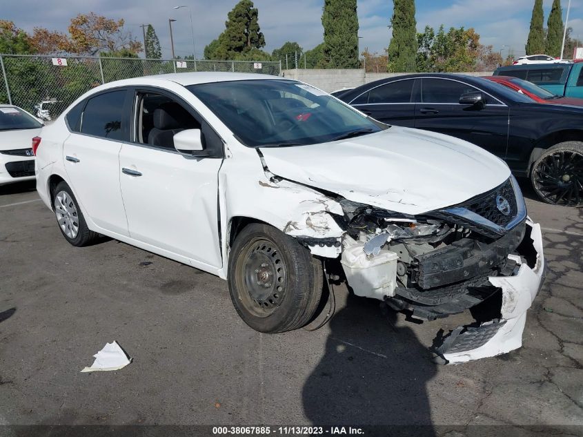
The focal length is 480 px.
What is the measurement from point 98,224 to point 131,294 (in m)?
0.97

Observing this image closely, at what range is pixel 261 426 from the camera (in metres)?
2.56

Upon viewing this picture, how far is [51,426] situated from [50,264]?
8.89ft

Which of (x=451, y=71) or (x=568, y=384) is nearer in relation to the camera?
(x=568, y=384)

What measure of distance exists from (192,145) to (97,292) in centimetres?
178

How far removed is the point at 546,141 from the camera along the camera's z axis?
20.7ft

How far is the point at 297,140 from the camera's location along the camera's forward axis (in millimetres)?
3641

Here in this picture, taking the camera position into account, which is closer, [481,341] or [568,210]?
[481,341]

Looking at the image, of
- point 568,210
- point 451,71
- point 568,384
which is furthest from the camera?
point 451,71

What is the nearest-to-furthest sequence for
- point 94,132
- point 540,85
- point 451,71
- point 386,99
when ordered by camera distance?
point 94,132, point 386,99, point 540,85, point 451,71

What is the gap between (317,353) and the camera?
3201 millimetres

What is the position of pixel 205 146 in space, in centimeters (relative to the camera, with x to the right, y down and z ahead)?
(-63, -53, 355)

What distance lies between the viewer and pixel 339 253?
2.91 metres

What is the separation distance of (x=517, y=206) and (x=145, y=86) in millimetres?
3135

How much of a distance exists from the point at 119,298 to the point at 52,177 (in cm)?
193

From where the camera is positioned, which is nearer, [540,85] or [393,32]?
[540,85]

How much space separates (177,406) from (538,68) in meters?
12.4

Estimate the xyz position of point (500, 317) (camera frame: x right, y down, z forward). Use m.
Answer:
(1.30, 0.61, 3.00)

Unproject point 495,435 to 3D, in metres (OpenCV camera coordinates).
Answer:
(1.02, 1.09, 2.43)

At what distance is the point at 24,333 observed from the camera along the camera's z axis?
143 inches

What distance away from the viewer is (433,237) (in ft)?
9.61

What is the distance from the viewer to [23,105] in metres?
13.6

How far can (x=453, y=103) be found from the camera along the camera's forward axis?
6988 mm
